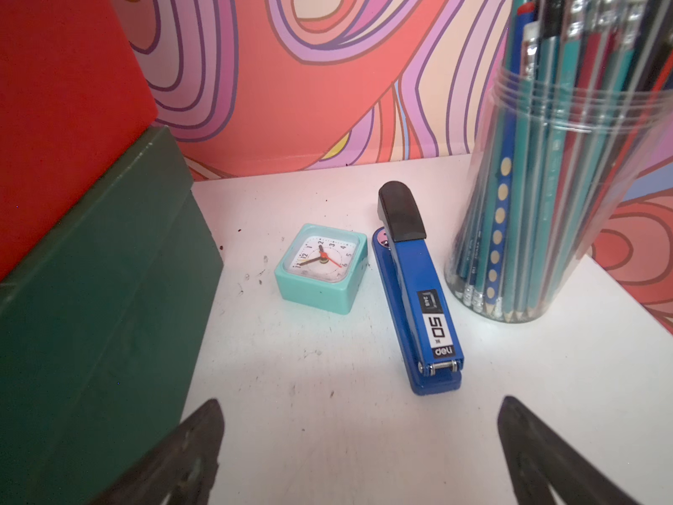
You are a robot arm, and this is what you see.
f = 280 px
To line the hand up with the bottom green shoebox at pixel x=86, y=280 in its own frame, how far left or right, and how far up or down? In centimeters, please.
left: 10.8 cm; up: 3.0 cm
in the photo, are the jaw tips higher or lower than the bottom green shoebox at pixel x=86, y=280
lower
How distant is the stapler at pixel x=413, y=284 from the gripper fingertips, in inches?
about 4.1 in
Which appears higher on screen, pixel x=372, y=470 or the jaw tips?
the jaw tips
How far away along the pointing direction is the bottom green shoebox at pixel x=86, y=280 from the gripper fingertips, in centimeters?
about 3.0 cm
